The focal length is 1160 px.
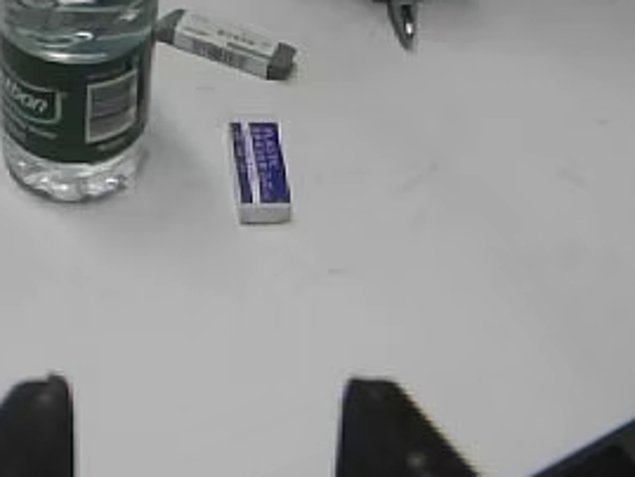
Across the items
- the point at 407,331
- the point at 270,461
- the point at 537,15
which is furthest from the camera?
the point at 537,15

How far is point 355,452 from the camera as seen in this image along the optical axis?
108 mm

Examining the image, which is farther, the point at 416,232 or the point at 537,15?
the point at 537,15

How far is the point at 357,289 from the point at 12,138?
0.460 feet

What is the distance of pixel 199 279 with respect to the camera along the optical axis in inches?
16.86

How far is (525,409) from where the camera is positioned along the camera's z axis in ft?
1.374

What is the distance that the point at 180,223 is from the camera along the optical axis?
1.453 ft

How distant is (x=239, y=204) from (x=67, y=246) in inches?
2.68

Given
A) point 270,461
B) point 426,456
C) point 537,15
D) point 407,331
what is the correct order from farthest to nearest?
point 537,15, point 407,331, point 270,461, point 426,456

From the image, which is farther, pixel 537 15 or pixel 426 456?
pixel 537 15

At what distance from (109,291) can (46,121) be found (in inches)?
2.61

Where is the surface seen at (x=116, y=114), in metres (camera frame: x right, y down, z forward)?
(-0.072, -0.044, 0.410)

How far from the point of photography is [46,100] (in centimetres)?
39.4

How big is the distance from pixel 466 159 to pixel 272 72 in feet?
0.292

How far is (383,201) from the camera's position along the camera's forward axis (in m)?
0.466

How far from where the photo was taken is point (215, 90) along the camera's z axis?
49.0 cm

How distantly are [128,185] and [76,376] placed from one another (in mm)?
88

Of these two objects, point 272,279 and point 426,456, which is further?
point 272,279

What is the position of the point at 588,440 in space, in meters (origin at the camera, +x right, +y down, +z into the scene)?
(0.091, 0.068, 0.416)

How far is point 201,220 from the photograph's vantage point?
445 mm

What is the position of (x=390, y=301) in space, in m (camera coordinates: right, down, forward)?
(0.026, 0.023, 0.437)

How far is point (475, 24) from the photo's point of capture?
0.542 m

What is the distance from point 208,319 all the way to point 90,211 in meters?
0.065
